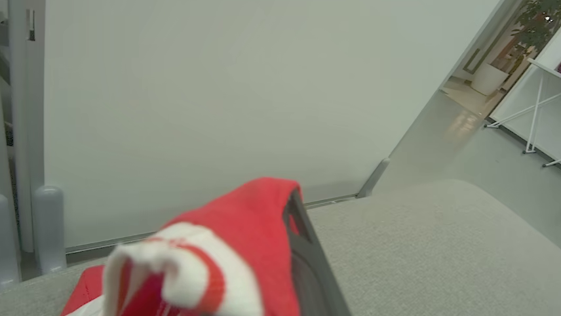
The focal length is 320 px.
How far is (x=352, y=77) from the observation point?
730 millimetres

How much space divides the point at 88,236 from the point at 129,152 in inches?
8.37

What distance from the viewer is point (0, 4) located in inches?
14.01

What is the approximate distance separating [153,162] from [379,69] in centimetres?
53.2

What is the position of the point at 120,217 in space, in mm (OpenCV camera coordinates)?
(-331, 123, 638)

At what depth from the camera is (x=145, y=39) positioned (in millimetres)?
463

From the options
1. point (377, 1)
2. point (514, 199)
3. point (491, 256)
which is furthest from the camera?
point (514, 199)

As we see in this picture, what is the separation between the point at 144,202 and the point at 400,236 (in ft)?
1.62

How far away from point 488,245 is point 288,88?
476 millimetres

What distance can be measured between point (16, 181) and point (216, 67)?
36.8 cm

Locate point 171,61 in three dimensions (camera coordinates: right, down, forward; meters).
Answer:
(-0.168, -0.148, 0.503)

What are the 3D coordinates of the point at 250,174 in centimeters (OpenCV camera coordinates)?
(-7.2, 3.8, 75.9)

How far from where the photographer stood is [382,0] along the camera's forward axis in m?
0.64

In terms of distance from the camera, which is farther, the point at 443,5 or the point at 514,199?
the point at 514,199

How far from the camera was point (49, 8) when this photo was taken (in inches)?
15.18

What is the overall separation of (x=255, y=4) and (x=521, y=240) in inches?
26.72

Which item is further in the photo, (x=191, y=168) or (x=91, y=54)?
(x=191, y=168)

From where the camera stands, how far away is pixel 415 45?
77.2 cm

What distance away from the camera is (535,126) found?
3.21m

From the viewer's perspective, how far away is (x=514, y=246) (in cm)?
61.2

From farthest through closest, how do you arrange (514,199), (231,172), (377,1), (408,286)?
(514,199)
(231,172)
(377,1)
(408,286)

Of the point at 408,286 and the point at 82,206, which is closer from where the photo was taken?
the point at 408,286

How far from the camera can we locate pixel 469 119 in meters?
3.29
